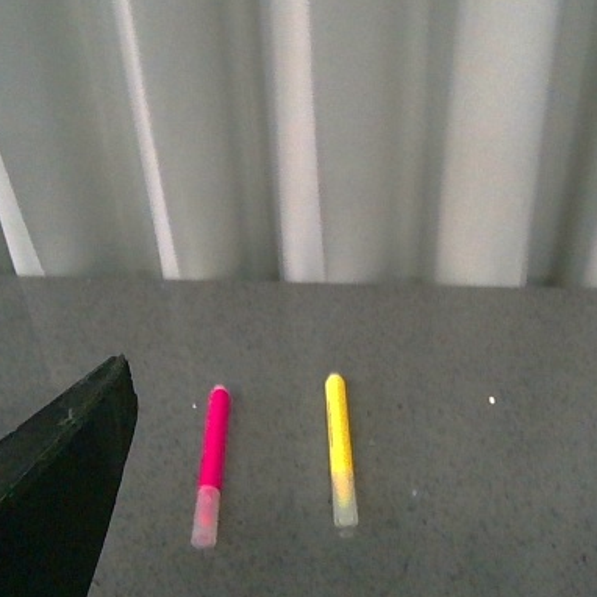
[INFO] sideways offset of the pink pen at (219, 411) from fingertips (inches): 3.7 left
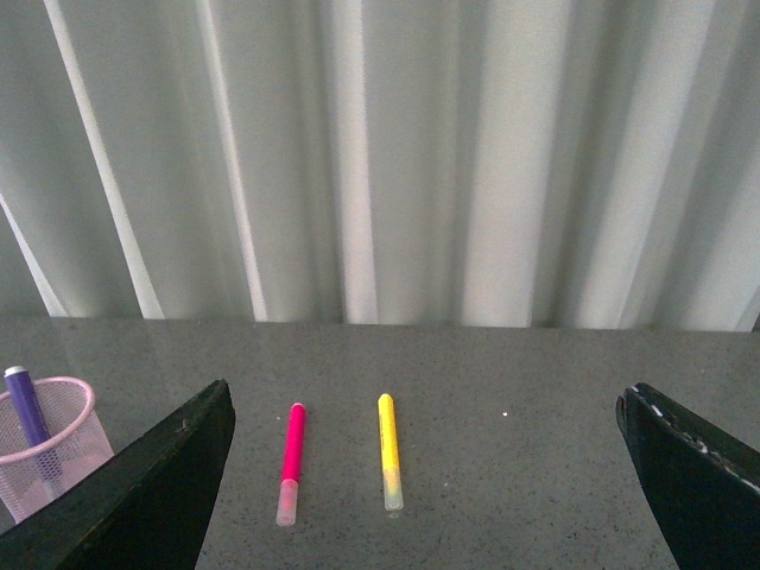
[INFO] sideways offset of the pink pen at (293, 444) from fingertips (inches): 3.6 left
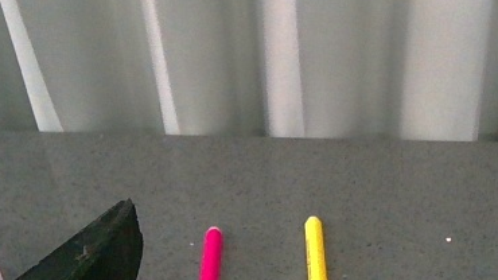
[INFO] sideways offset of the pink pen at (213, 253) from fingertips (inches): 3.6 left
